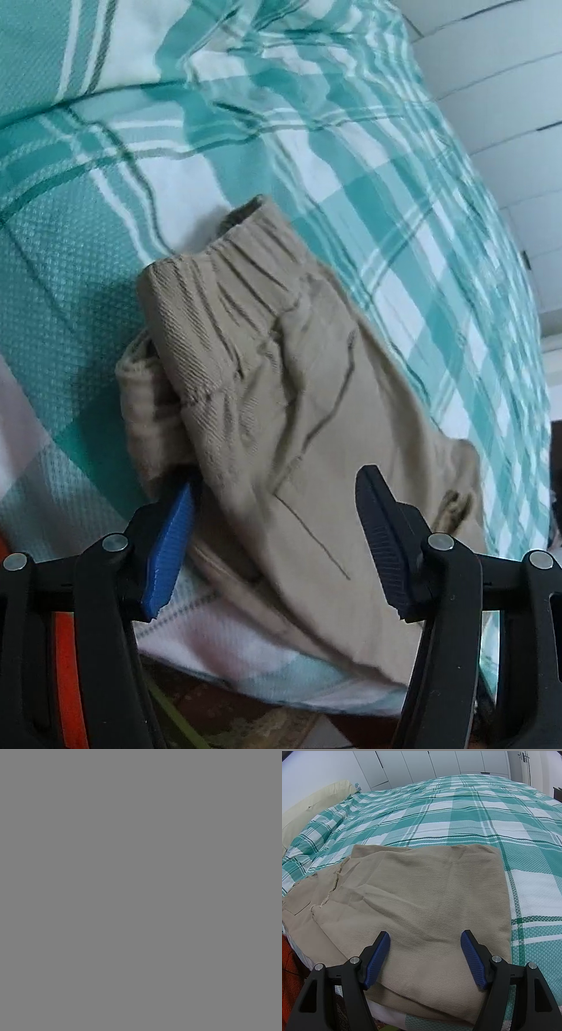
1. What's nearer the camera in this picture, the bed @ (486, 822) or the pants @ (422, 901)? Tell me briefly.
the pants
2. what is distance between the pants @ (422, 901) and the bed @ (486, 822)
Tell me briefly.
Roughly 25.2 cm in a straight line.
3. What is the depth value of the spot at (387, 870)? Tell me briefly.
The camera is 18.8 cm from the spot at (387, 870).
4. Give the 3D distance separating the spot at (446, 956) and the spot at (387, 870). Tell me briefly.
Somewhere around 14.2 cm.
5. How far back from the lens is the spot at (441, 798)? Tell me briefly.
Estimated at 43.2 cm.
